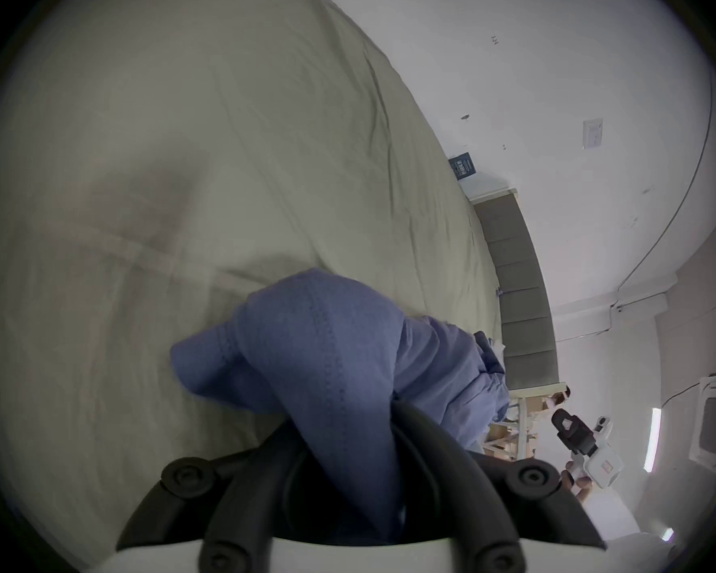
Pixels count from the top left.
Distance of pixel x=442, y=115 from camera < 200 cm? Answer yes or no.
Yes
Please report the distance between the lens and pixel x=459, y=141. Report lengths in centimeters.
98.2 cm.
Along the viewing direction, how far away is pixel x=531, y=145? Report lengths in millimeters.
Approximately 882 mm.
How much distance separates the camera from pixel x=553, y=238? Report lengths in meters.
It's roughly 1.566 m from the lens.
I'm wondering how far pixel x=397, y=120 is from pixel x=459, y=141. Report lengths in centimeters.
Around 95.7 cm.
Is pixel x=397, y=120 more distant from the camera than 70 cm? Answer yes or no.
No
